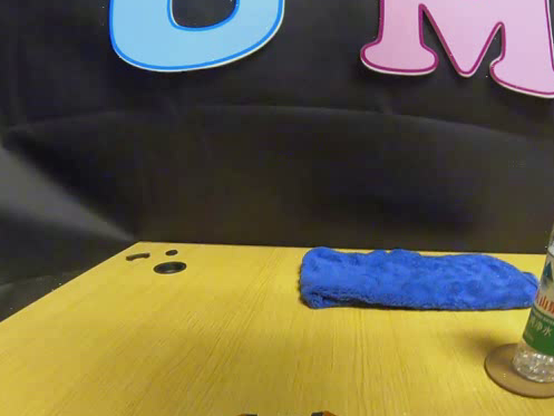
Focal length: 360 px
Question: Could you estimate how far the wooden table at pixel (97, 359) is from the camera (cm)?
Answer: Looks like 28.3 cm.

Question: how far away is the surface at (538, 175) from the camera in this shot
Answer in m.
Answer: Approximately 0.500 m.

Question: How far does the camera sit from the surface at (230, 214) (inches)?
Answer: I'd say 24.3 in.

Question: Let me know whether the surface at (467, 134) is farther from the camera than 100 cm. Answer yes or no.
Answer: no

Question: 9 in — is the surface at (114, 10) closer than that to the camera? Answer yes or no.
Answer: no

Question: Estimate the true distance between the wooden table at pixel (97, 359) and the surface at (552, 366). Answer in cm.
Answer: I get 43.5 cm.

